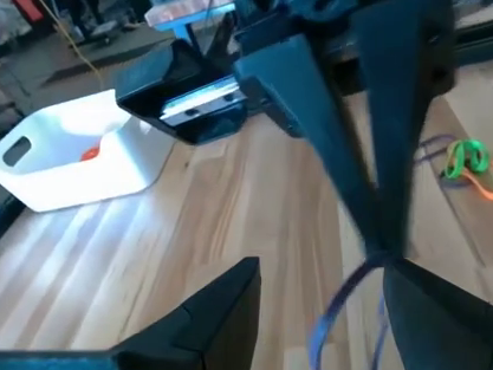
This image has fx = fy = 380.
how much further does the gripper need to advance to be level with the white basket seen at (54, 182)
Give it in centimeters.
32.3 cm
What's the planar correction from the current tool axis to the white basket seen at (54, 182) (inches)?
left by 11.2 in, down by 2.6 in
